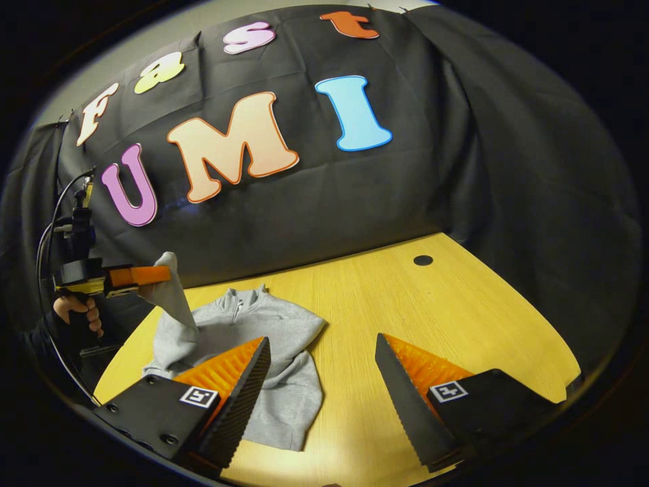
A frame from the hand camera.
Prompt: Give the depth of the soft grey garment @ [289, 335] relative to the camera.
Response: 0.38 m

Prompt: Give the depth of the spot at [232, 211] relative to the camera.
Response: 0.62 m

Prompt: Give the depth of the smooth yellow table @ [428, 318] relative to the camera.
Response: 0.36 m

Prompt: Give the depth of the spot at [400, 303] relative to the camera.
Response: 0.43 m

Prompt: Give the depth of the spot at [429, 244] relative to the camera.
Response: 0.63 m

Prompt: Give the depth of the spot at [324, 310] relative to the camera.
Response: 0.47 m

